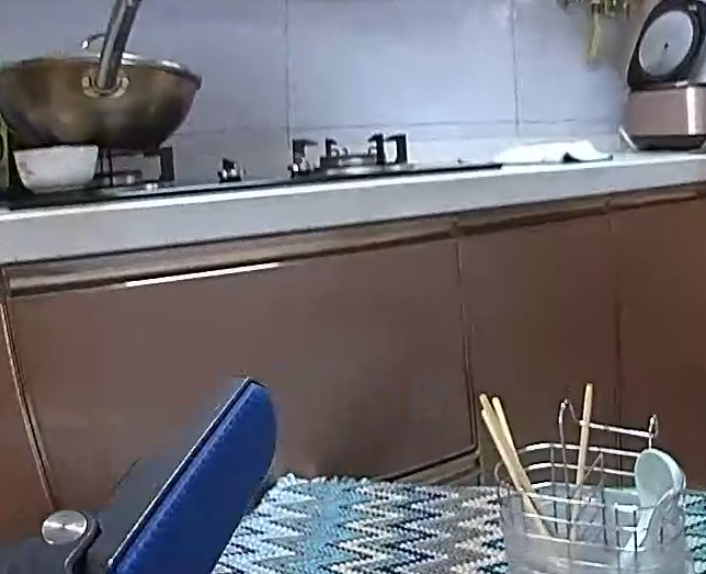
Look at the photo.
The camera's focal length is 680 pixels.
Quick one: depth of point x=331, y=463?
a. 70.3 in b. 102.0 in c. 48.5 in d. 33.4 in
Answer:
d. 33.4 in
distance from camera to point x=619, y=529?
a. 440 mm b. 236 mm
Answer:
a. 440 mm
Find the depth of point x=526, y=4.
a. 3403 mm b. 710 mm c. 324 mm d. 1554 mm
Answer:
d. 1554 mm
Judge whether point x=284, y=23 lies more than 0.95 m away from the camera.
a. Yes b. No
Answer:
a. Yes
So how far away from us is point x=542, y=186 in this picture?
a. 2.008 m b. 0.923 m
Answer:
b. 0.923 m
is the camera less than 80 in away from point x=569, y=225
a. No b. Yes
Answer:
b. Yes
